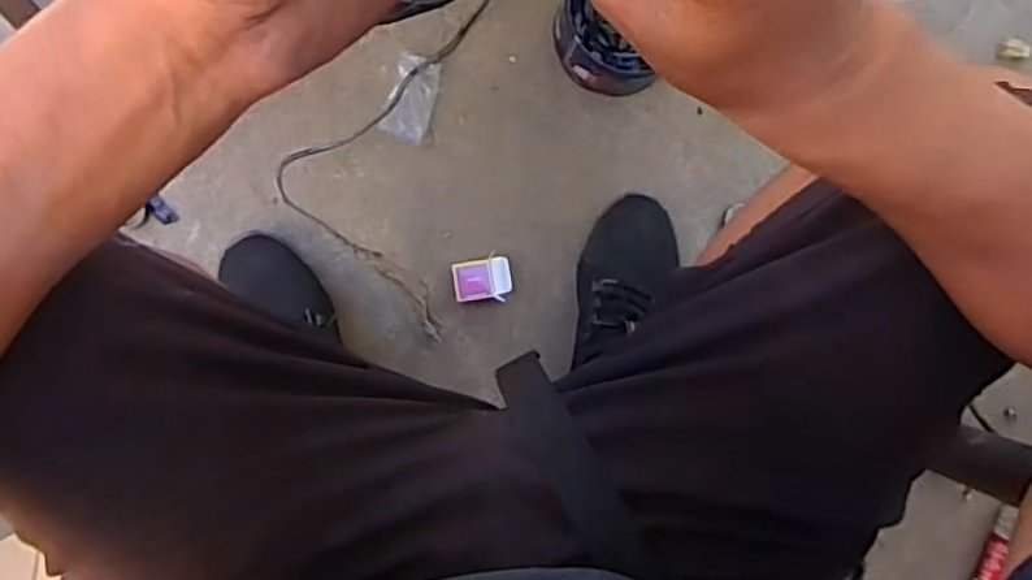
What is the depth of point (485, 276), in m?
0.776
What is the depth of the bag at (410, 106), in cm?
77.2
